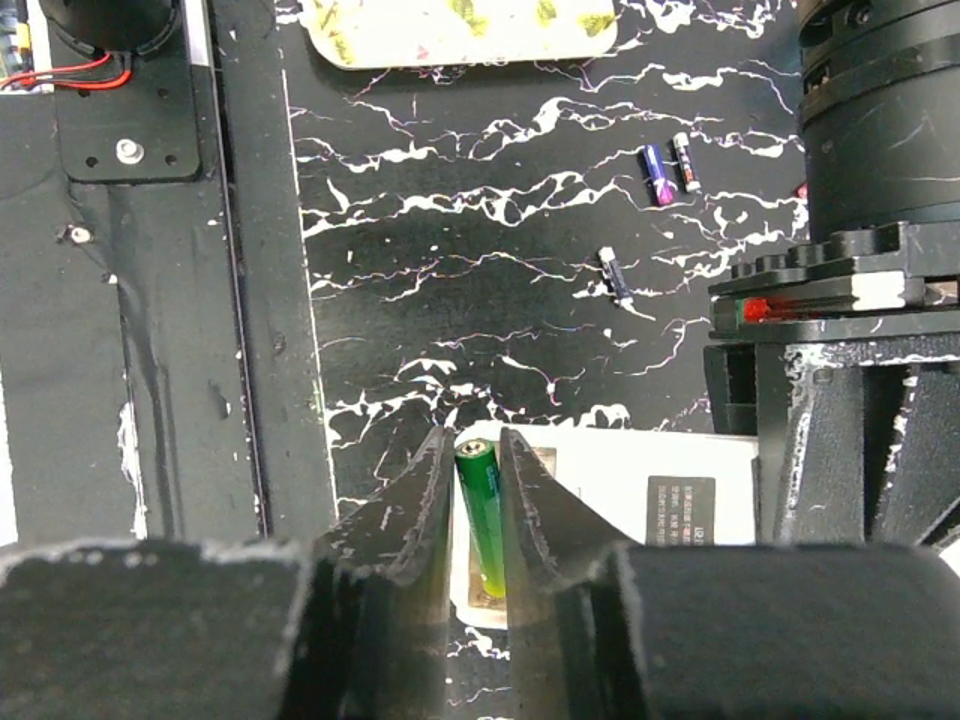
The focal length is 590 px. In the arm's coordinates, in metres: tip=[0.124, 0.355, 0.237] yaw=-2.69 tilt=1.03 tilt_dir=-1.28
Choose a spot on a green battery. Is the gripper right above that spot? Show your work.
Green battery: at (480, 510)
Going straight down, the gripper lands at: (478, 442)
Gap right in the image ≈ -0.001 m
Gap up in the image ≈ -0.016 m
Image right, in the arm's axes = (cos(yaw), sin(yaw)) = (cos(-2.69), sin(-2.69)) = (-0.900, -0.436)
Image up, in the arm's axes = (-sin(yaw), cos(yaw)) = (0.436, -0.900)
Move = gap right × image right + gap up × image up = -0.001 × (-0.900, -0.436) + (-0.016) × (0.436, -0.900) = (-0.006, 0.015) m
Target = tip + move = (0.124, 0.355) + (-0.006, 0.015) = (0.118, 0.370) m
Distance to move = √((-0.006)² + 0.015²) = 0.016 m
Lined up (within 0.02 m)? 0.016 < 0.02, so yes
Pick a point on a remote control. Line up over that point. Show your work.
Remote control: at (630, 480)
Going straight down, the gripper lands at: (478, 442)
Gap right in the image ≈ 0.037 m
Gap up in the image ≈ -0.010 m
Image right, in the arm's axes = (cos(yaw), sin(yaw)) = (cos(-2.69), sin(-2.69)) = (-0.900, -0.436)
Image up, in the arm's axes = (-sin(yaw), cos(yaw)) = (0.436, -0.900)
Move = gap right × image right + gap up × image up = 0.037 × (-0.900, -0.436) + (-0.010) × (0.436, -0.900) = (-0.038, -0.007) m
Target = tip + move = (0.124, 0.355) + (-0.038, -0.007) = (0.086, 0.348) m
Distance to move = √((-0.038)² + (-0.007)²) = 0.039 m
Lined up before moving (within 0.02 m)? 0.039 ≥ 0.02, so no
